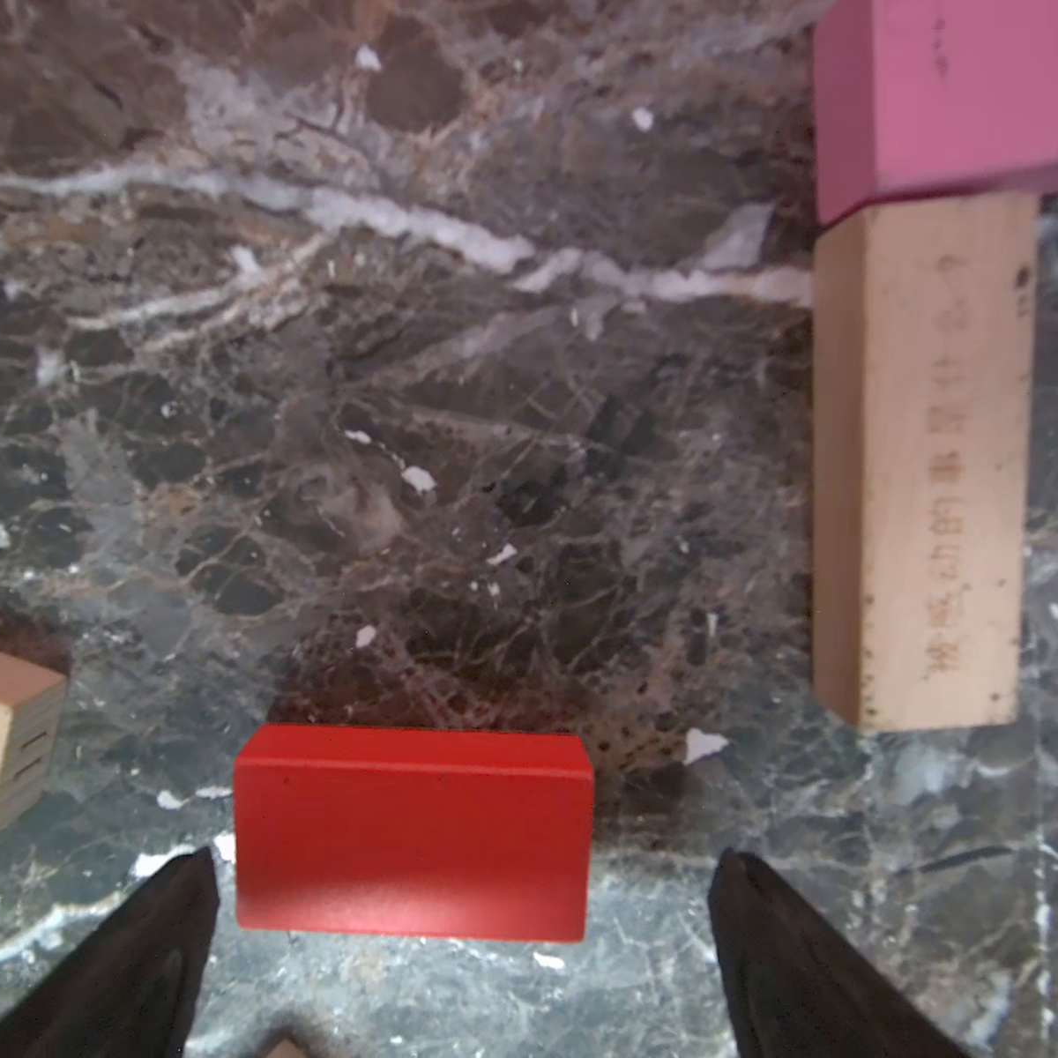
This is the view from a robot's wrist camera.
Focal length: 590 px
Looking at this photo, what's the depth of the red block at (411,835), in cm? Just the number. 9.5
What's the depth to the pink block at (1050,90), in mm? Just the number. 83
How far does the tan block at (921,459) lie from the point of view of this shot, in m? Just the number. 0.091
